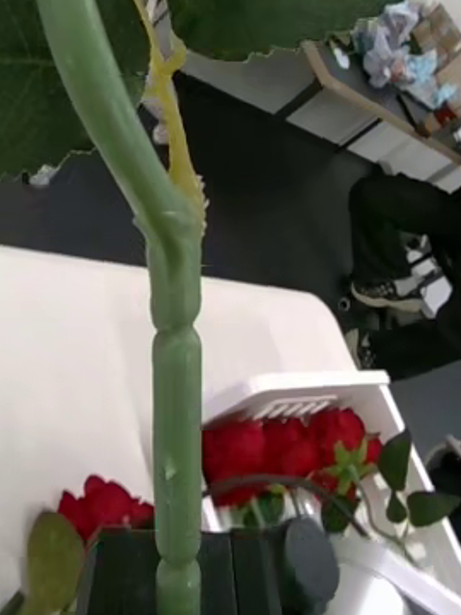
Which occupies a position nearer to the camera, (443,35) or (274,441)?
(274,441)

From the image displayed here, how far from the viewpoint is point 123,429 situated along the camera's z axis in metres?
0.64

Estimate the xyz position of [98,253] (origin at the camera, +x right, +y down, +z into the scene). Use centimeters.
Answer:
(-37.2, -15.2, 186.5)

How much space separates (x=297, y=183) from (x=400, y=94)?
3.012ft

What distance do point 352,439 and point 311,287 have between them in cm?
197.7

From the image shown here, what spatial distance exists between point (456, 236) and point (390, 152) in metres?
1.80

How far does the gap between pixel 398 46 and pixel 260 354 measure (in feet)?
5.30

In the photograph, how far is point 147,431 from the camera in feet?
2.17

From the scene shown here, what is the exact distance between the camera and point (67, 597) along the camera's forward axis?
0.49 m

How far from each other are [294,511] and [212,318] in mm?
235

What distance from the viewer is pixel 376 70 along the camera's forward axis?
6.645ft

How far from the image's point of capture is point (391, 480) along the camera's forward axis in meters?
0.72

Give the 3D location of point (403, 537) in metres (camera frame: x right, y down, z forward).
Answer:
(0.181, 0.239, 0.758)

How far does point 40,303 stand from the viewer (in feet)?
2.08

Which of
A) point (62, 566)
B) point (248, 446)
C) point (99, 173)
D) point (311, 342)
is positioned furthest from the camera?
point (99, 173)

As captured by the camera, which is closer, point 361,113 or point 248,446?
point 248,446

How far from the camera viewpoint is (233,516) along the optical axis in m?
0.65

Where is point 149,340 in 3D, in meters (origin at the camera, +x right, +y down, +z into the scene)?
(-0.087, 0.034, 0.722)

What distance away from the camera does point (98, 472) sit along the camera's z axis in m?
0.60

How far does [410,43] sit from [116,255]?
129.3cm

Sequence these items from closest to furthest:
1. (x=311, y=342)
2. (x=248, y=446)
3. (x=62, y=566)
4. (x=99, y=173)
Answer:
(x=62, y=566), (x=248, y=446), (x=311, y=342), (x=99, y=173)

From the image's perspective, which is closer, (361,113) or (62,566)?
(62,566)

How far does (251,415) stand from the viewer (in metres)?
0.67
